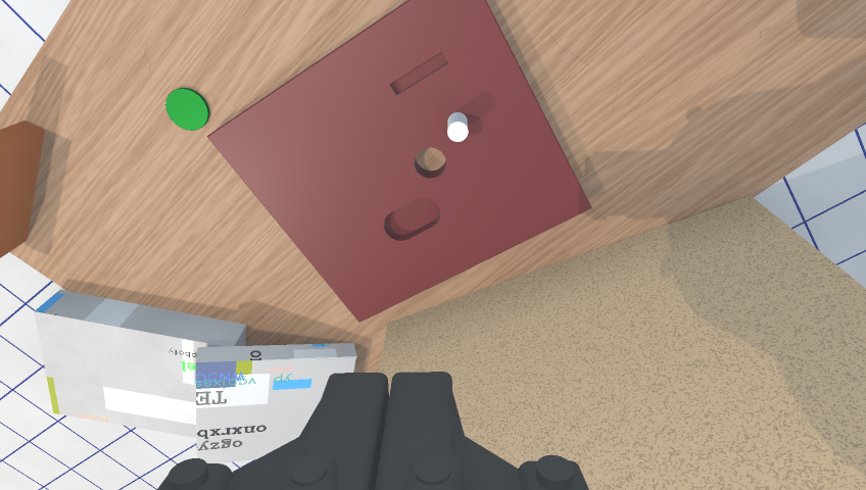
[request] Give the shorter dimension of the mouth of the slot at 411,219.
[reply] 16 millimeters.
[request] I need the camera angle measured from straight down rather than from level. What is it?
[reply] 29 degrees.
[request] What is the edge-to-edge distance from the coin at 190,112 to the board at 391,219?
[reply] 4 millimeters.
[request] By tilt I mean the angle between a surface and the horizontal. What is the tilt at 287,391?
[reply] 19 degrees.
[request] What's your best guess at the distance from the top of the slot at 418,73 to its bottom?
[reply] 3 millimeters.
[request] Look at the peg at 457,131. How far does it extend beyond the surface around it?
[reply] 15 millimeters.
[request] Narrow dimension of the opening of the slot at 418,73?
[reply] 5 millimeters.
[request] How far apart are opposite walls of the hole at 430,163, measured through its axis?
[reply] 14 millimeters.
